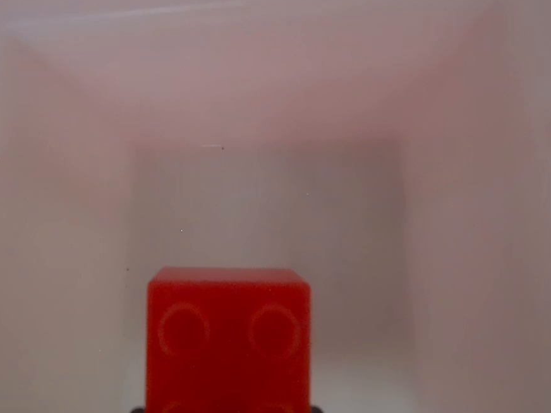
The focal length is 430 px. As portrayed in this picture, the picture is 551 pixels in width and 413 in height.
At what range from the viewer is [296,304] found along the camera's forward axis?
0.07 meters

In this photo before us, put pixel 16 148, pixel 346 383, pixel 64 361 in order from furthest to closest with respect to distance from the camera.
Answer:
pixel 346 383 → pixel 64 361 → pixel 16 148

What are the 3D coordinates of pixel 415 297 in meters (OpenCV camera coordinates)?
(0.044, 0.027, 0.146)

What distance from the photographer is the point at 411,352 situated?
0.465 ft

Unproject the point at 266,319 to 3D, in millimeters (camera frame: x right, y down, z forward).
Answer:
(-2, 18, 73)

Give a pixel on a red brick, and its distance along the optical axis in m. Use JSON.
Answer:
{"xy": [229, 326], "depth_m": 0.073}

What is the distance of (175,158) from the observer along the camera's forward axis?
0.15m

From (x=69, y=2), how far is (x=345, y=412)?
0.13 meters

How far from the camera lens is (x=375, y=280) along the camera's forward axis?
0.475 ft

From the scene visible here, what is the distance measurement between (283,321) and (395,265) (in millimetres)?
81

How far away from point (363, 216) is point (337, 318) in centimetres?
3.2

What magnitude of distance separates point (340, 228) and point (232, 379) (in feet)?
0.27

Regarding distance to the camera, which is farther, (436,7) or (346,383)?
(346,383)

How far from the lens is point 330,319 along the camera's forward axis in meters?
0.14

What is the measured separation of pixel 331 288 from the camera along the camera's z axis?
0.475ft

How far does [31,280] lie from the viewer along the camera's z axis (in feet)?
0.33

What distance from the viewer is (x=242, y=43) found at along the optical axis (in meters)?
0.09

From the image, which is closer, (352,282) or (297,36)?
(297,36)
